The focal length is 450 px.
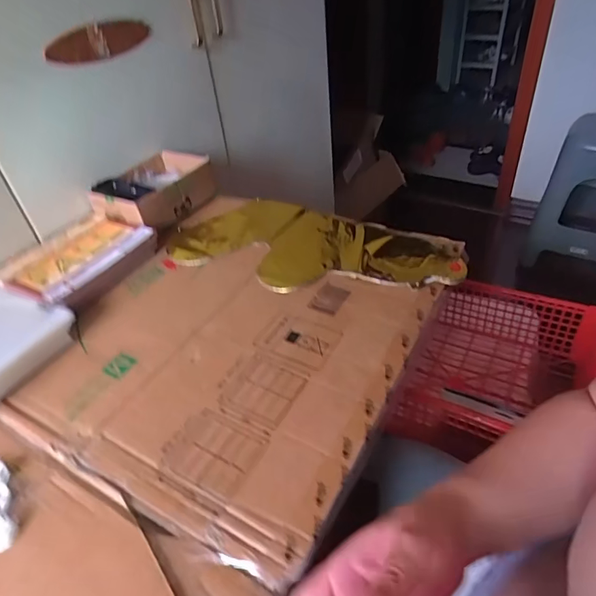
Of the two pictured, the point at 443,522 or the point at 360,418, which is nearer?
the point at 443,522

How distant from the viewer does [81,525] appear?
1.276ft

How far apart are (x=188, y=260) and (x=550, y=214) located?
1776 millimetres

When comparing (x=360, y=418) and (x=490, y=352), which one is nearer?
(x=360, y=418)

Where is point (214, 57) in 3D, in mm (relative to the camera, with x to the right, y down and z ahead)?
(-186, -537, 998)

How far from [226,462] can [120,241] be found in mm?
417

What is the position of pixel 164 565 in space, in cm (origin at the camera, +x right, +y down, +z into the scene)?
(-10.8, 21.7, 36.3)

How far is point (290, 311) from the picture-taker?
582mm

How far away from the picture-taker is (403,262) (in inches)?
25.30

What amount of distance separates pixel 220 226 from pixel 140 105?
31.4cm

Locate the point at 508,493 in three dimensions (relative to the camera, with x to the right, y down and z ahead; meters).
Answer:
(0.152, 0.142, 0.323)

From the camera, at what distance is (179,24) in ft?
3.012

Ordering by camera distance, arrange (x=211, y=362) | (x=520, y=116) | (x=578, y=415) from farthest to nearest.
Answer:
(x=520, y=116) → (x=211, y=362) → (x=578, y=415)

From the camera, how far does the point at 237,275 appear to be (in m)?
0.649

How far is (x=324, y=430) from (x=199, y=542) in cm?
15.0

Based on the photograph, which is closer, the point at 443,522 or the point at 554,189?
the point at 443,522

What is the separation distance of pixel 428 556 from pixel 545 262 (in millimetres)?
2012

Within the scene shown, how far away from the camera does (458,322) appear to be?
1.108m

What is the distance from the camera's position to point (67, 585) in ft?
1.164

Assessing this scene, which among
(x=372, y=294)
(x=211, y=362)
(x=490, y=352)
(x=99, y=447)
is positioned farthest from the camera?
(x=490, y=352)

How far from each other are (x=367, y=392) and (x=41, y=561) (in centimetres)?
32.9

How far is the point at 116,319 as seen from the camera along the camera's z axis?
0.591m

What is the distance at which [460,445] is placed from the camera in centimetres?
86.0
